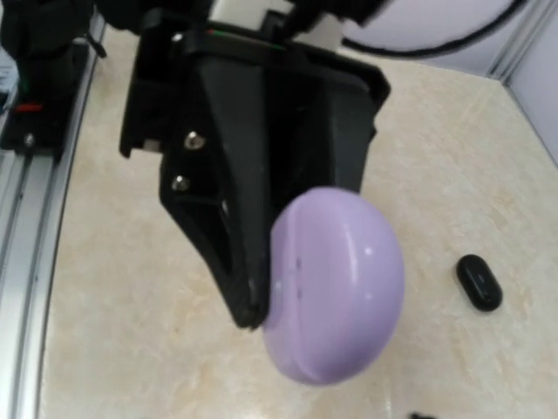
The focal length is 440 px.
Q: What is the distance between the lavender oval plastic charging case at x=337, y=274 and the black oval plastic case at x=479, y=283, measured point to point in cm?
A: 40.5
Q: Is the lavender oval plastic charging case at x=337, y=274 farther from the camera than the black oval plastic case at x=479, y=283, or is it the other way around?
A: black oval plastic case
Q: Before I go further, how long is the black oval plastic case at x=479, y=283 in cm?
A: 6.4
